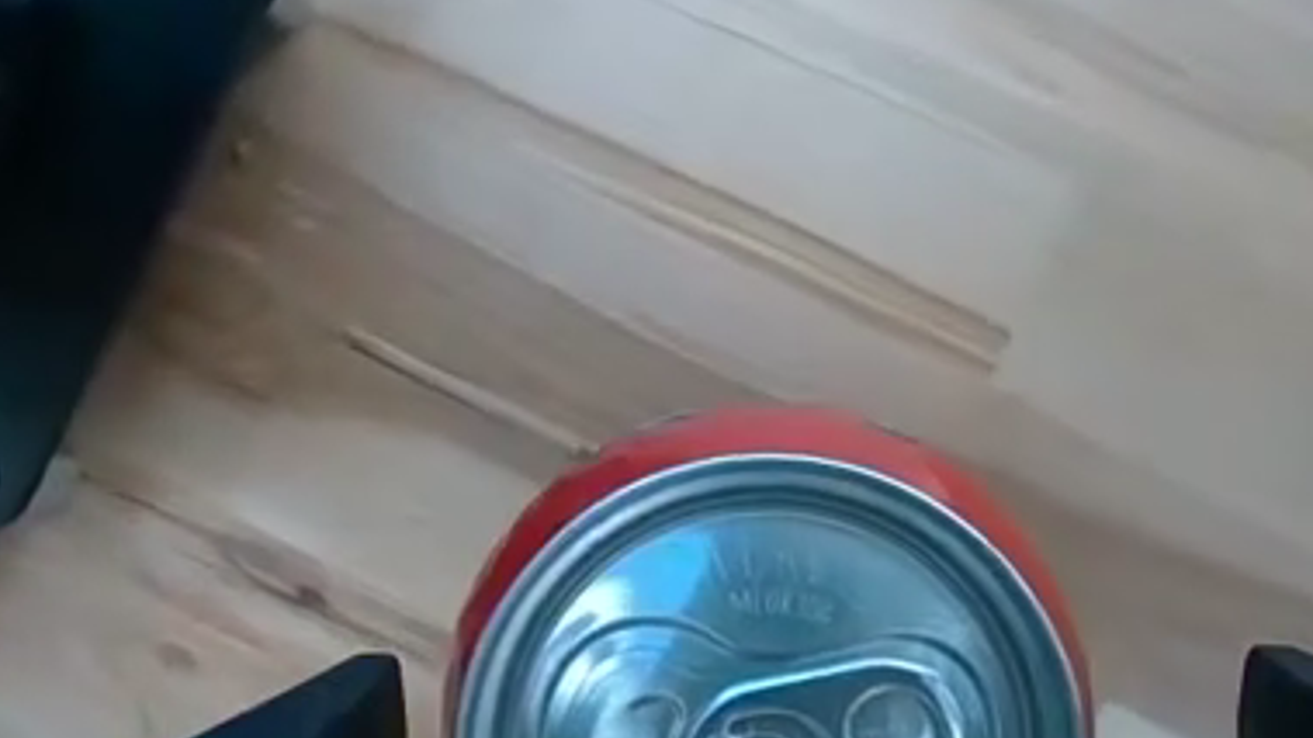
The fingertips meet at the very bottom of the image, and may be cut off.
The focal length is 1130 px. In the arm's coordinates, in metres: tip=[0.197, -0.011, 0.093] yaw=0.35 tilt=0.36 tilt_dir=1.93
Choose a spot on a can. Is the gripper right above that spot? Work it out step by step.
Can: pixel (767, 718)
Spot straight below the gripper: (820, 710)
Gap right in the picture ≈ -0.005 m
Gap up in the picture ≈ 0.000 m
Picture right, in the arm's axes = (cos(yaw), sin(yaw)) = (cos(0.35), sin(0.35)) = (0.939, 0.343)
Picture up, in the arm's axes = (-sin(yaw), cos(yaw)) = (-0.343, 0.939)
Move = gap right × picture right + gap up × picture up = -0.005 × (0.939, 0.343) + 0.000 × (-0.343, 0.939) = (-0.005, -0.002) m
New position = tip + move = (0.197, -0.011) + (-0.005, -0.002) = (0.192, -0.013) m
Distance to move = √((-0.005)² + (-0.002)²) = 0.005 m
Lined up (within 0.02 m)? 0.005 < 0.02, so yes
